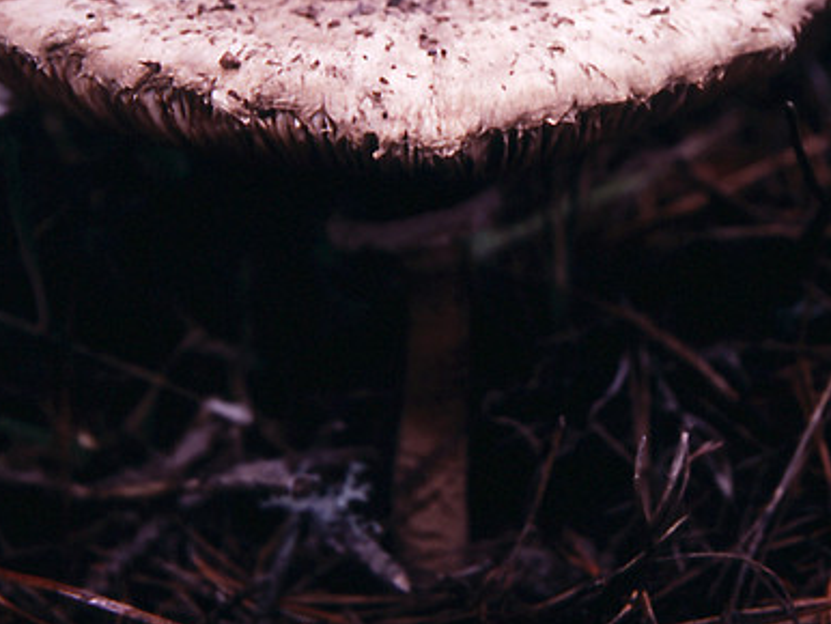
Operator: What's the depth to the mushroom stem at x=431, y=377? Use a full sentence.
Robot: In this image, the depth of the mushroom stem at x=431, y=377 is roughly 15.5 centimeters.
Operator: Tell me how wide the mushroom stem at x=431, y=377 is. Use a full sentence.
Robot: In reality, the mushroom stem at x=431, y=377 is 1.0 centimeters wide.
